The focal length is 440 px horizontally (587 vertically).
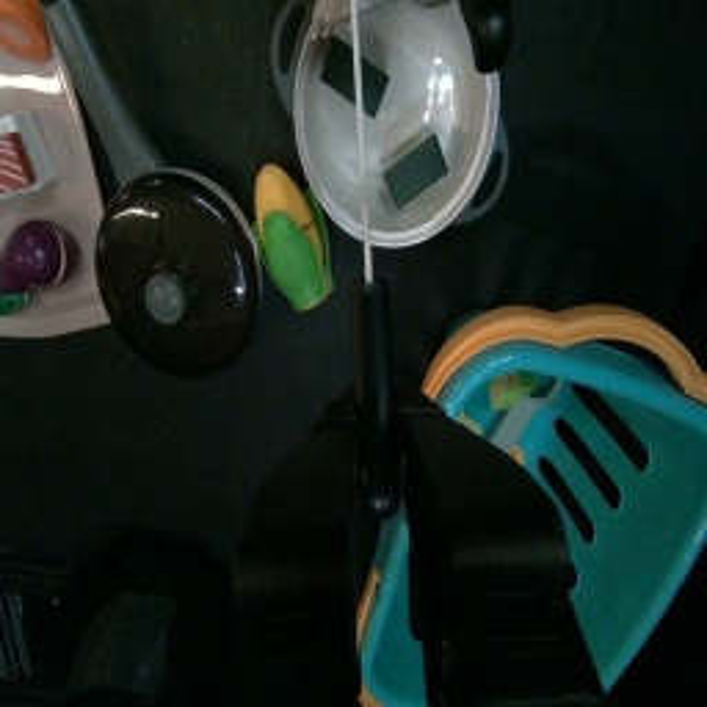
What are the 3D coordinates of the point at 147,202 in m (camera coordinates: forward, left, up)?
(0.277, 0.132, 0.073)

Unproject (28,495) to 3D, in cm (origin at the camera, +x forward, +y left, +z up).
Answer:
(41.0, 31.1, -10.1)

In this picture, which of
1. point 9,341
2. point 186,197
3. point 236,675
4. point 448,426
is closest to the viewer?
point 236,675

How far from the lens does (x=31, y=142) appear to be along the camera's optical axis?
282 mm

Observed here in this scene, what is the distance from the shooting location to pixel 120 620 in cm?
40.7

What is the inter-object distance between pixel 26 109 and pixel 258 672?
0.34 metres

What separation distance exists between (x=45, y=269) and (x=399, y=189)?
245 millimetres

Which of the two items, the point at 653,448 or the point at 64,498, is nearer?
the point at 653,448

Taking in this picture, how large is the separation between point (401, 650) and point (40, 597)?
1.220ft

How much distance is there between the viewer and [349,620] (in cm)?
7.2

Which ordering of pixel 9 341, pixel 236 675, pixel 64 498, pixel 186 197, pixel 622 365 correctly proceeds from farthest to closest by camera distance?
pixel 64 498, pixel 9 341, pixel 186 197, pixel 622 365, pixel 236 675

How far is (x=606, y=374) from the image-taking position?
22.9 centimetres

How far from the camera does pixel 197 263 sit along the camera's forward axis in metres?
0.29

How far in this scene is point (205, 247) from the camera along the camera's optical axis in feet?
0.94

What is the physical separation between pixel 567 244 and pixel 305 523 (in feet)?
1.05

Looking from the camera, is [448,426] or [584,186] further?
[584,186]

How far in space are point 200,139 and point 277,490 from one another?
10.53 inches

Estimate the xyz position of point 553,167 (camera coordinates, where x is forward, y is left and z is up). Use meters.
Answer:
(0.313, -0.146, 0.102)

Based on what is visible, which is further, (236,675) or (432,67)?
(432,67)

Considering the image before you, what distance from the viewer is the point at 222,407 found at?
14.83 inches

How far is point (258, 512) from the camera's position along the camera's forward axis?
0.08 metres

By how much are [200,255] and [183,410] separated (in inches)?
5.21

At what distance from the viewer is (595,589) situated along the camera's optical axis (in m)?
0.33
